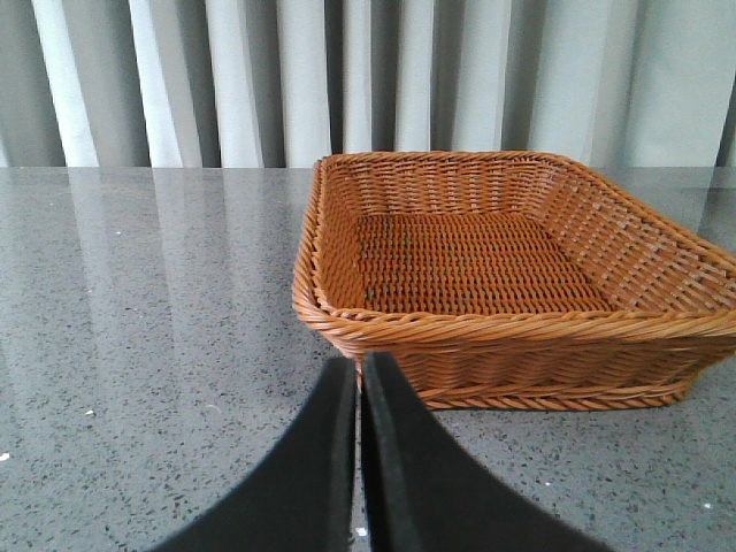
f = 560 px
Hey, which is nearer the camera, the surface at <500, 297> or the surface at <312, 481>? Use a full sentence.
Of the surface at <500, 297> and the surface at <312, 481>, the lower depth value goes to the surface at <312, 481>.
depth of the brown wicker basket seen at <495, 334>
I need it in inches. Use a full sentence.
The brown wicker basket seen at <495, 334> sits 10 inches from the camera.
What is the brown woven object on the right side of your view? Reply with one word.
Basket
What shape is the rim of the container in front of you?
Roughly rectangular
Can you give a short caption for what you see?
An empty brown woven basket sits on a speckled grey surface in front of a pale pleated backdrop.
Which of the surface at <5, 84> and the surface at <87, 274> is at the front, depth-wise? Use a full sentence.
Of the surface at <5, 84> and the surface at <87, 274>, nearest the camera position is the surface at <87, 274>.
